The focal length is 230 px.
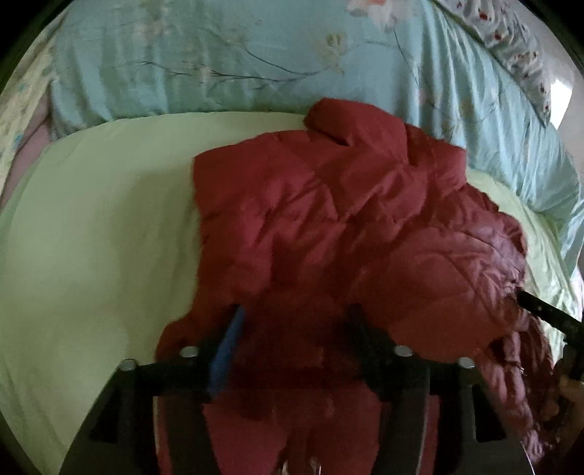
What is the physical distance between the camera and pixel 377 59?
0.718 feet

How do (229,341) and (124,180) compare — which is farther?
(124,180)

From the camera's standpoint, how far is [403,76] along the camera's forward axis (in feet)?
0.769

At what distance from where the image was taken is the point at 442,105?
0.860 feet

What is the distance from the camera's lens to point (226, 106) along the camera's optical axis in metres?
0.275

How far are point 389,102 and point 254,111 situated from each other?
0.669ft

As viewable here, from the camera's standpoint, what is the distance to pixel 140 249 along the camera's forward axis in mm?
191

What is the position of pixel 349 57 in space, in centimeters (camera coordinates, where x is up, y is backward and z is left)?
(25.0, -22.0, -7.7)

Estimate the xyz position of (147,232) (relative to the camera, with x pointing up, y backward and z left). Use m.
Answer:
(0.012, -0.201, 0.152)

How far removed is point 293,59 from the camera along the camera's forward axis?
0.224 meters

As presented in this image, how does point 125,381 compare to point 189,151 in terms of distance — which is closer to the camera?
point 125,381

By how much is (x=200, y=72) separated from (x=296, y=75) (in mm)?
134

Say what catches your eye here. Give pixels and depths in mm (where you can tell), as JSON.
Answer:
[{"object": "dark red quilted puffer jacket", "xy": [328, 219]}, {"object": "patterned pillow", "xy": [518, 48]}, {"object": "light blue floral duvet", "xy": [237, 61], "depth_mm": 222}, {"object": "pale green sheet", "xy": [91, 238]}]

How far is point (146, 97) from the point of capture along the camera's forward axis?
0.784ft

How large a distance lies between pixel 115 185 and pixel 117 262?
117 millimetres

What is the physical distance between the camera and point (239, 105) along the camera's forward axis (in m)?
0.275

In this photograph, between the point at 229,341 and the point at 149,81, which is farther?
the point at 149,81

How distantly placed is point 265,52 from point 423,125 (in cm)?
27.6
